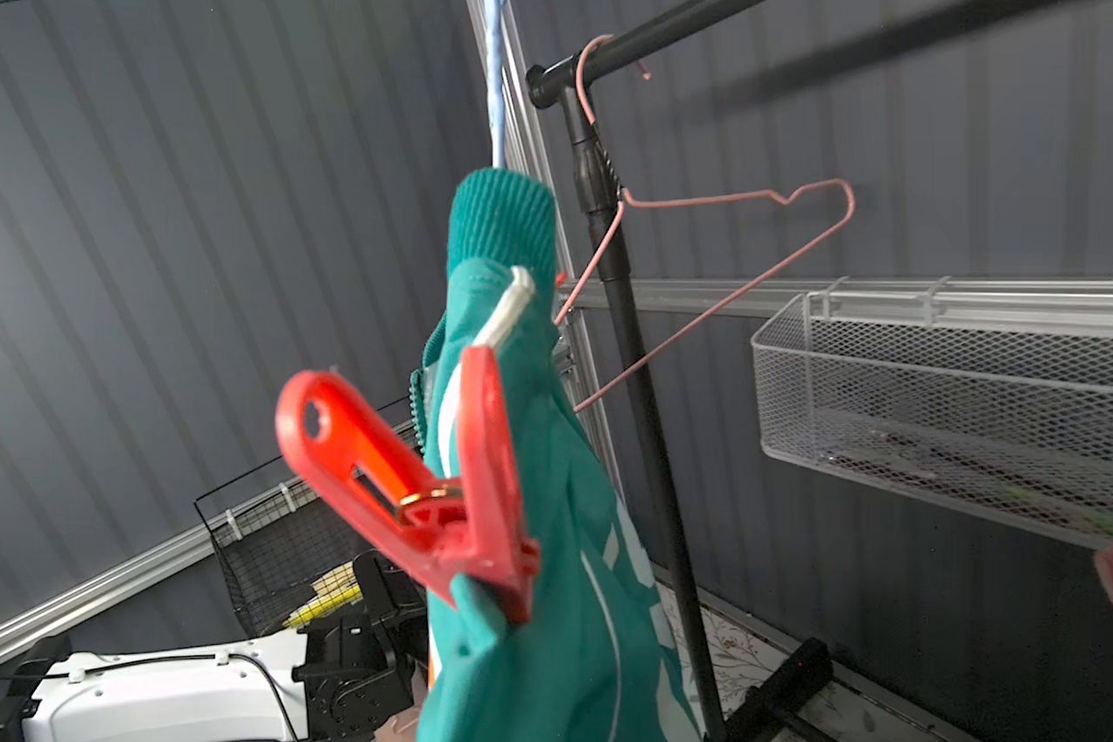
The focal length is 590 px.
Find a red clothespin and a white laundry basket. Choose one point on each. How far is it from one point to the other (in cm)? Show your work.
Red clothespin: pixel (449, 527), depth ≈ 7.9 cm
White laundry basket: pixel (1079, 410), depth ≈ 39.0 cm
Offset across the image ≈ 39.7 cm
Depth offset = 39.0 - 7.9 = 31.1 cm
Straight-line distance = sqrt(offset across the image^2 + depth offset^2) = sqrt(39.7^2 + 31.1^2) = 50.4 cm
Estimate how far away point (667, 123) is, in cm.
65.7
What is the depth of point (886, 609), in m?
0.68
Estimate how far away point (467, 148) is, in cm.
82.5
